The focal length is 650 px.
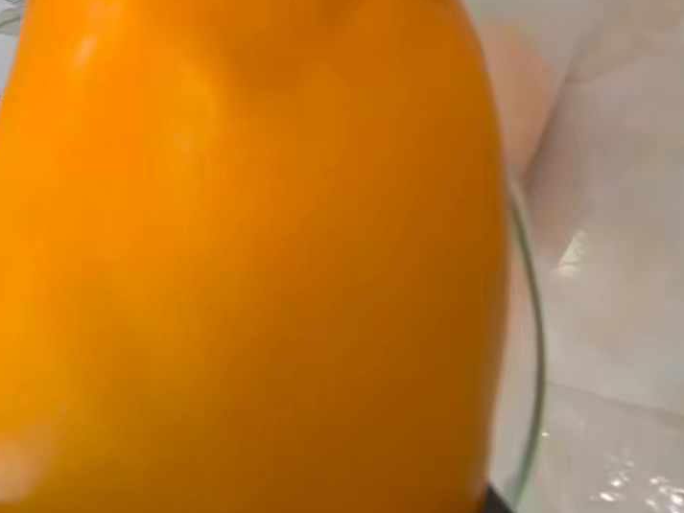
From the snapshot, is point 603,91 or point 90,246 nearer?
point 90,246

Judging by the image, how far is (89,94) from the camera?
0.061 meters

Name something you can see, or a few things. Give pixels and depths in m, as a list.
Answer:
- orange mango (210, 164): 0.062 m

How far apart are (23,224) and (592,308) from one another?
29.7 centimetres

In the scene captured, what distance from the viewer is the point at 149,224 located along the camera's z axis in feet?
0.206

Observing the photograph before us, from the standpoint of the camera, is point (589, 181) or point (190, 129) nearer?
point (190, 129)

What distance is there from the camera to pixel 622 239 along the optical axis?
31.9 cm

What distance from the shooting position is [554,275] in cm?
33.7

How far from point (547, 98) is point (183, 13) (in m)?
0.319

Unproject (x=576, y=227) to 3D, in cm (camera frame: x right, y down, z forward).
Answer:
(10.6, -1.6, 33.3)

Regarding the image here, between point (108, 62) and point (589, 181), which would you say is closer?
point (108, 62)

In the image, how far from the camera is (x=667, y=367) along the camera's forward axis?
0.303 meters

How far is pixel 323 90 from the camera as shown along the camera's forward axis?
2.60 inches

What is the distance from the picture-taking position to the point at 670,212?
1.013 feet

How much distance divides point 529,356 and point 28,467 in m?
0.297

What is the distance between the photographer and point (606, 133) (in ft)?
1.080

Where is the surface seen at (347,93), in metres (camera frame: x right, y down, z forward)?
(0.000, -0.016, 0.067)

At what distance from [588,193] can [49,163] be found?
0.305 meters
